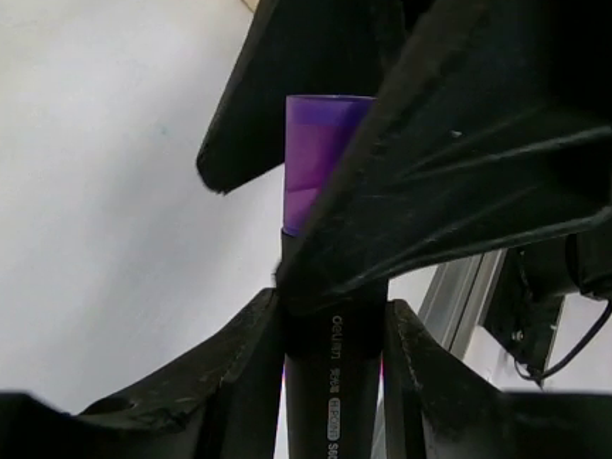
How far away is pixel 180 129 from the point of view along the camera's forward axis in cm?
39.5

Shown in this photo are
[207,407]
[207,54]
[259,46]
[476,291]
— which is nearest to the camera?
[207,407]

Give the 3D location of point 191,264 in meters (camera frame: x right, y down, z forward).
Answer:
(-0.074, 0.023, 0.375)

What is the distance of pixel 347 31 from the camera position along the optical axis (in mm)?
168

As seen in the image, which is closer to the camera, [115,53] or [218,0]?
[115,53]

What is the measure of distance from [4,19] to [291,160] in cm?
30.0

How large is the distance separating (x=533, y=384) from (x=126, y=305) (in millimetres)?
410

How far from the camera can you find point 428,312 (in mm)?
493

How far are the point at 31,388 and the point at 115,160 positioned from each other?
0.143m

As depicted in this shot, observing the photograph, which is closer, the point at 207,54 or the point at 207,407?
the point at 207,407

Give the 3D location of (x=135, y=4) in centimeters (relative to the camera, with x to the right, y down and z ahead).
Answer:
(-11.7, -15.5, 39.9)

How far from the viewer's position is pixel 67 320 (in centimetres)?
32.4

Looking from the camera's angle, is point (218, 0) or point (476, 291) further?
point (476, 291)

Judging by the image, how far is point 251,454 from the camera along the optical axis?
102mm

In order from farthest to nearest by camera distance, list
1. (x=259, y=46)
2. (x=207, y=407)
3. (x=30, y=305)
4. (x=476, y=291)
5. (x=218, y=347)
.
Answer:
(x=476, y=291) > (x=30, y=305) > (x=259, y=46) > (x=218, y=347) > (x=207, y=407)

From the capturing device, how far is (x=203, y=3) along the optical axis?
0.433 m

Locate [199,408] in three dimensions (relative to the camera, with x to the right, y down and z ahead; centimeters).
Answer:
(-1.4, 2.3, 7.3)

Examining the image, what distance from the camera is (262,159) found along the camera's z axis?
176mm

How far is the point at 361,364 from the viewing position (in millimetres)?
141

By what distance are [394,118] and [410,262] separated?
37 millimetres

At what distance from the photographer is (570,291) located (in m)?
0.530

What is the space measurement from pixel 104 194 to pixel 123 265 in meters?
0.045

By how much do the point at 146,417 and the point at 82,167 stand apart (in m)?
0.312
